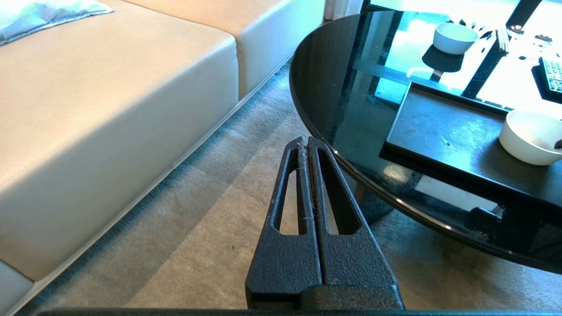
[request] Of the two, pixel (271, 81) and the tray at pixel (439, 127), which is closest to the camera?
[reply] the tray at pixel (439, 127)
